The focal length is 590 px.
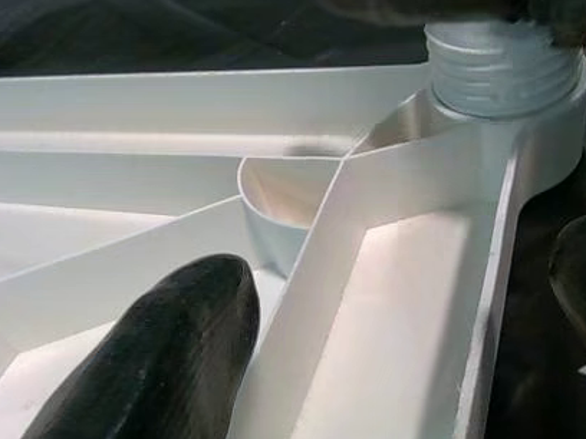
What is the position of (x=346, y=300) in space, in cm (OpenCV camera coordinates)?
(1.8, 2.6, 18.7)

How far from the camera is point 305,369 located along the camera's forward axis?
0.168m

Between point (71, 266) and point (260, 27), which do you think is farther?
point (260, 27)

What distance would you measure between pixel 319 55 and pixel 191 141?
0.086 meters

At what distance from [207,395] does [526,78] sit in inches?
5.50

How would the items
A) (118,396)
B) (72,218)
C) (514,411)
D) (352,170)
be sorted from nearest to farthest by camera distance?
1. (118,396)
2. (514,411)
3. (352,170)
4. (72,218)

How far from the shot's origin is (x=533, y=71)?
169mm

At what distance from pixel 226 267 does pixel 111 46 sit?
33.7 centimetres

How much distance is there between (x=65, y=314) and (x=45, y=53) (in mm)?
270

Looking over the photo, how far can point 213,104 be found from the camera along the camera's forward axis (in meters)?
0.260

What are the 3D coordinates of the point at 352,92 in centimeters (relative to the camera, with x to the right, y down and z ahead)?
(2.4, -4.9, 22.4)

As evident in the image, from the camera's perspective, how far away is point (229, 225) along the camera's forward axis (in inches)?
7.93

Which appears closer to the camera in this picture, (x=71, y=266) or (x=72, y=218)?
(x=71, y=266)

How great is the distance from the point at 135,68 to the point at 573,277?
0.319 m

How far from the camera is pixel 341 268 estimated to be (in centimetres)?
18.8

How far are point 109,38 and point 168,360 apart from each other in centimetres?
37.7

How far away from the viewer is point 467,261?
182mm

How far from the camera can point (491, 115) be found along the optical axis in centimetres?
18.4

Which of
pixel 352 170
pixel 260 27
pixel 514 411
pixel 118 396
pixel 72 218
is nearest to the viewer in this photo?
pixel 118 396

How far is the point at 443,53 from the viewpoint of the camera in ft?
0.590

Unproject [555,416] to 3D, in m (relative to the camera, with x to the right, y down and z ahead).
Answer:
(0.067, 0.050, 0.144)

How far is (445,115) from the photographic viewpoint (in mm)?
193

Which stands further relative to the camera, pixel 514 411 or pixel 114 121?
pixel 114 121
